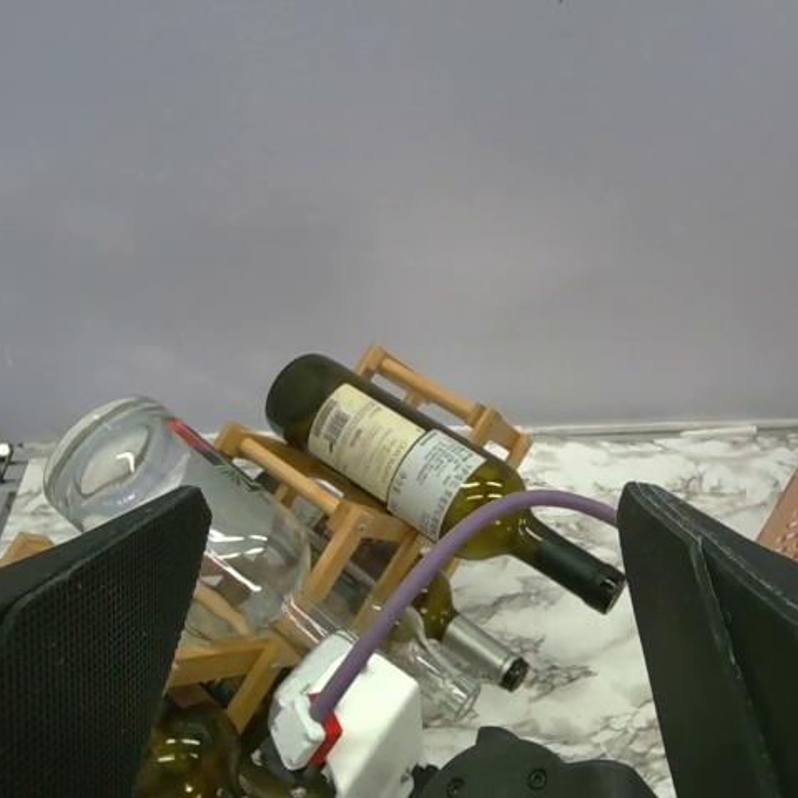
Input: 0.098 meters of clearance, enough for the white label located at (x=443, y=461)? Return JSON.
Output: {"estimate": true}
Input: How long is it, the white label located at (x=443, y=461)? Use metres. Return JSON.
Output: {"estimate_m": 0.064}
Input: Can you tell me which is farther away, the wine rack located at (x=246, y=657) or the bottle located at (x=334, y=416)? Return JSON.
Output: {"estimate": "bottle"}
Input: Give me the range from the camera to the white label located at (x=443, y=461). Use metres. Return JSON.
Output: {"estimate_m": 0.485}
